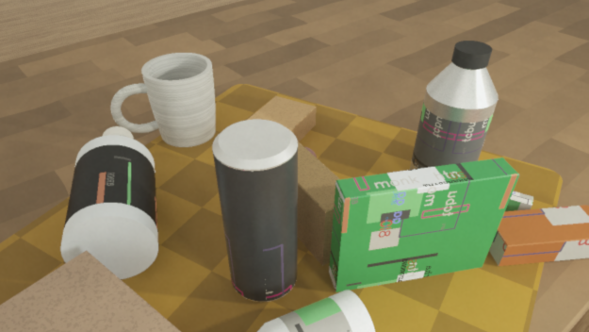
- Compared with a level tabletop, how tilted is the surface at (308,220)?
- 90°
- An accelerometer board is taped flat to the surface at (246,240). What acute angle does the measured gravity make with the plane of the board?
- 0°
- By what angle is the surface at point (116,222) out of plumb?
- 0°
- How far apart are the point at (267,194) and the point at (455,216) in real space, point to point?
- 142 millimeters
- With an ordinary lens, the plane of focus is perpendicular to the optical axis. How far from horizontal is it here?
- 53°
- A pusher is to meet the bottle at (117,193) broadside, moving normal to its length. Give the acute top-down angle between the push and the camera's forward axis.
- 75°
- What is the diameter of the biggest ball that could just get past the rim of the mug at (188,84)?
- 64 millimeters
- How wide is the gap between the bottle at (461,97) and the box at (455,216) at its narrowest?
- 74 millimeters
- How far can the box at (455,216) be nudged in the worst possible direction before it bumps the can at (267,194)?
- 26 millimeters
